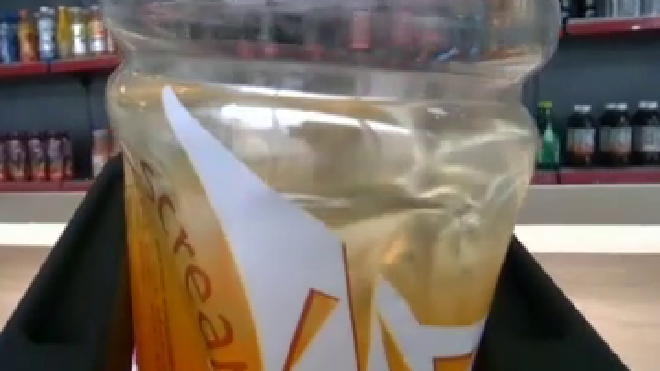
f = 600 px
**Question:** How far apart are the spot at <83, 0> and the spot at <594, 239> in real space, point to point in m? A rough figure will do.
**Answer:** 1.9 metres

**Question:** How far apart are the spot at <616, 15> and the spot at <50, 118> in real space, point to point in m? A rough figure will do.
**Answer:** 1.7 metres

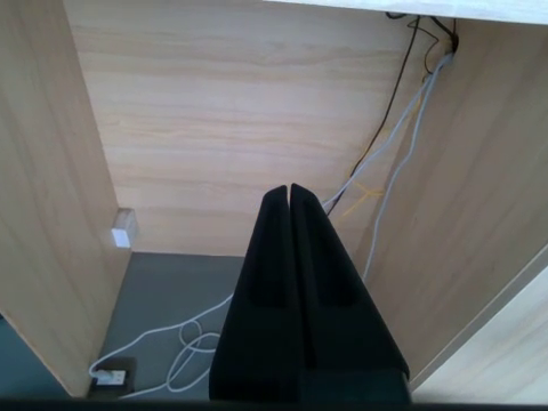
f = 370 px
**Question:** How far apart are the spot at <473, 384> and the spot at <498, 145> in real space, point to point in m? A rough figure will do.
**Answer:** 0.5 metres

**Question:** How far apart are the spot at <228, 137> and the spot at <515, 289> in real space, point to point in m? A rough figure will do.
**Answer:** 0.6 metres

